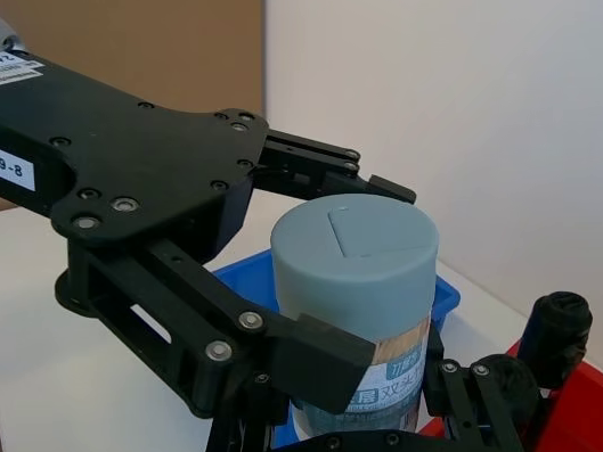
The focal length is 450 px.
Prompt: Looking at the pale blue lid, how wide is it in millimetres?
Response: Approximately 44 millimetres.

